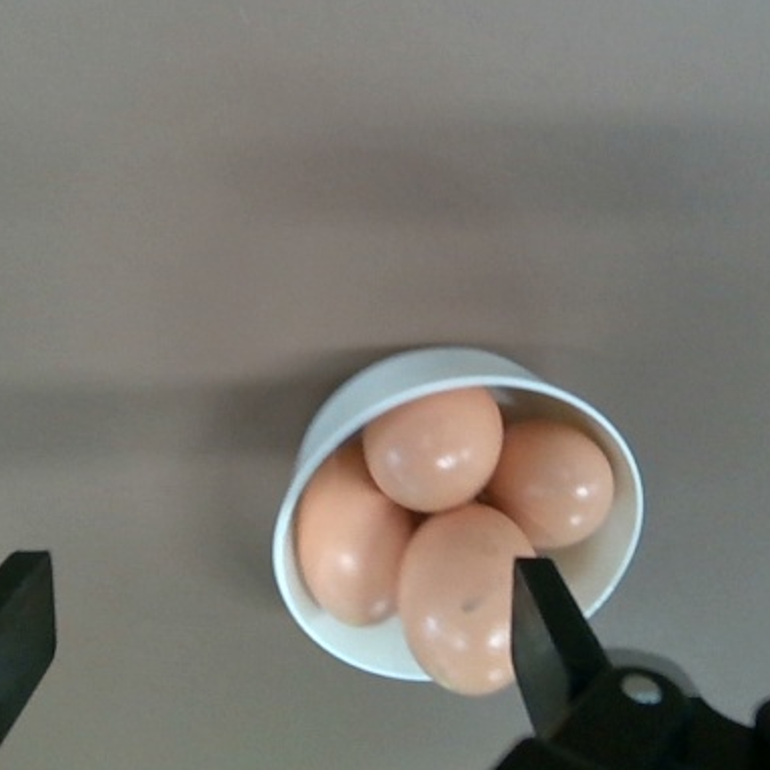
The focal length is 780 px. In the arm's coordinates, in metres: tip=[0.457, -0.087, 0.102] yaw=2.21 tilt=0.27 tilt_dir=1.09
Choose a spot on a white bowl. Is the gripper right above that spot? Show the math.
White bowl: pixel (373, 644)
Where the gripper would land: (267, 358)
Offset right in the picture ≈ 0.029 m
Offset up in the picture ≈ -0.085 m
Picture right, in the arm's axes = (cos(yaw), sin(yaw)) = (cos(2.21), sin(2.21)) = (-0.597, 0.803)
Picture up, in the arm's axes = (-sin(yaw), cos(yaw)) = (-0.803, -0.597)
Move = offset right × picture right + offset up × picture up = 0.029 × (-0.597, 0.803) + (-0.085) × (-0.803, -0.597) = (0.051, 0.074) m
New position = tip + move = (0.457, -0.087) + (0.051, 0.074) = (0.508, -0.013) m
Length of the move = √(0.051² + 0.074²) = 0.090 m
Lined up (within 0.02 m)? 0.090 ≥ 0.02, so no
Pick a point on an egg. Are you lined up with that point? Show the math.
Egg: pixel (470, 593)
Where the gripper would land: (267, 358)
Offset right in the picture ≈ 0.049 m
Offset up in the picture ≈ -0.036 m
Picture right, in the arm's axes = (cos(yaw), sin(yaw)) = (cos(2.21), sin(2.21)) = (-0.597, 0.803)
Picture up, in the arm's axes = (-sin(yaw), cos(yaw)) = (-0.803, -0.597)
Move = offset right × picture right + offset up × picture up = 0.049 × (-0.597, 0.803) + (-0.036) × (-0.803, -0.597) = (0.000, 0.061) m
New position = tip + move = (0.457, -0.087) + (0.000, 0.061) = (0.457, -0.026) m
Length of the move = √(0.000² + 0.061²) = 0.061 m
Lined up (within 0.02 m)? 0.061 ≥ 0.02, so no
